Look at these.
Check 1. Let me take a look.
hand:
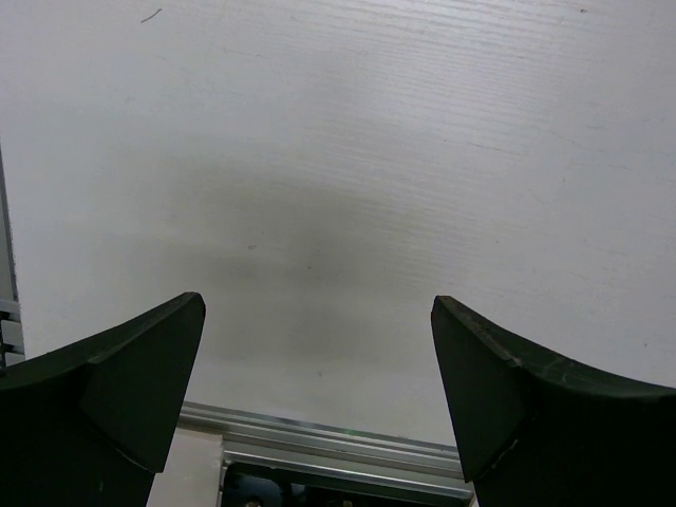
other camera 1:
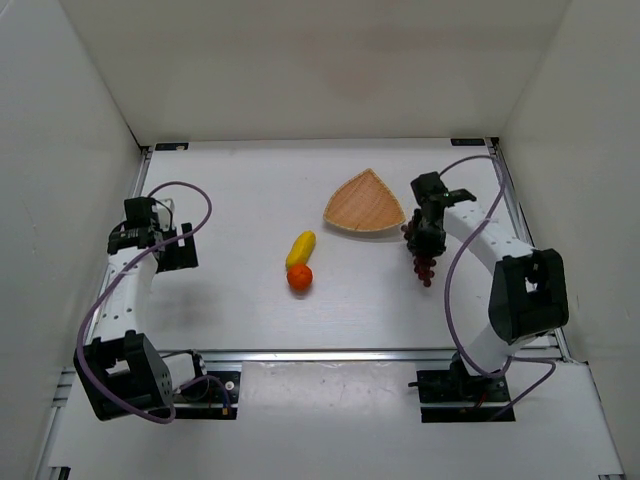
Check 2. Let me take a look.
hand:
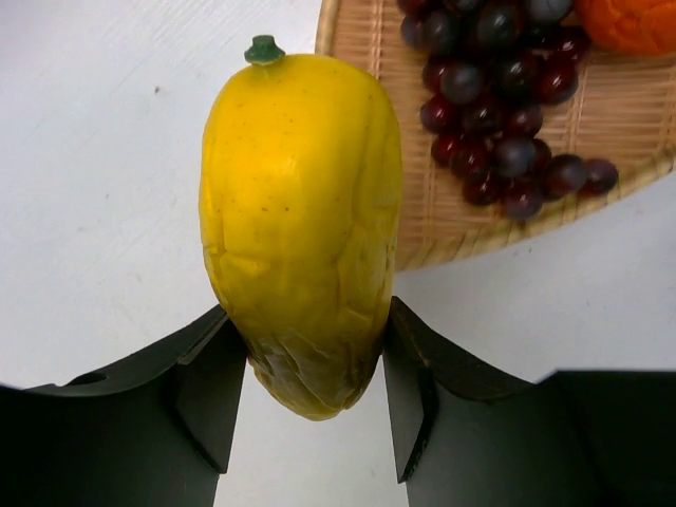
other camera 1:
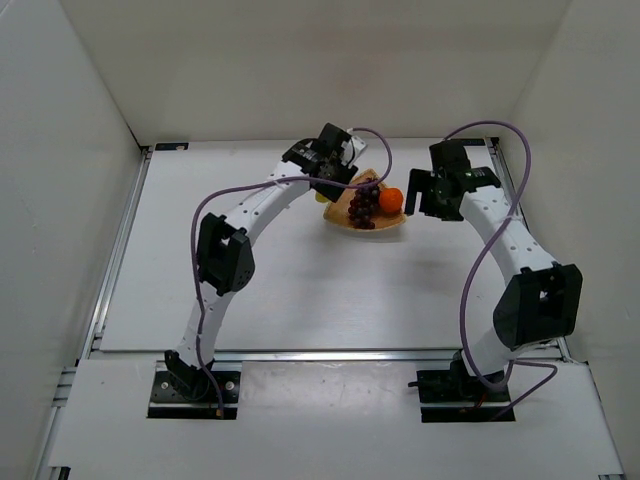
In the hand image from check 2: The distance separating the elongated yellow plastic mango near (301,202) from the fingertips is 74 mm.
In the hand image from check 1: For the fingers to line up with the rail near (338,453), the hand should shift 12 mm to the right.
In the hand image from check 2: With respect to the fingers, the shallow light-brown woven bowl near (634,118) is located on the right.
